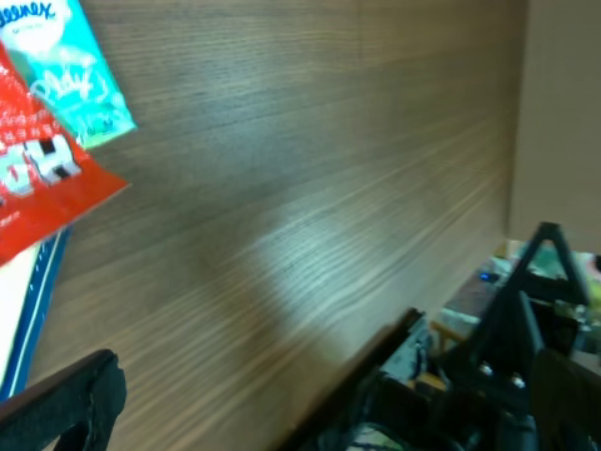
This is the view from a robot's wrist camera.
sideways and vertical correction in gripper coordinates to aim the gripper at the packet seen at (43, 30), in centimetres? left by 12.4, up by 7.2
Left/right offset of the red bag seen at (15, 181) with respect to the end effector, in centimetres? left by 12.6
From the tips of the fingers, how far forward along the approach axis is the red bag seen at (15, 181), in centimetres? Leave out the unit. 8.4
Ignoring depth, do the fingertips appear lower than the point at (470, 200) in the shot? yes
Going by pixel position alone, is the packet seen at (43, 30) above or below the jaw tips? above
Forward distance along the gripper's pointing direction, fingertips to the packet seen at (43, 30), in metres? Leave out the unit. 0.125
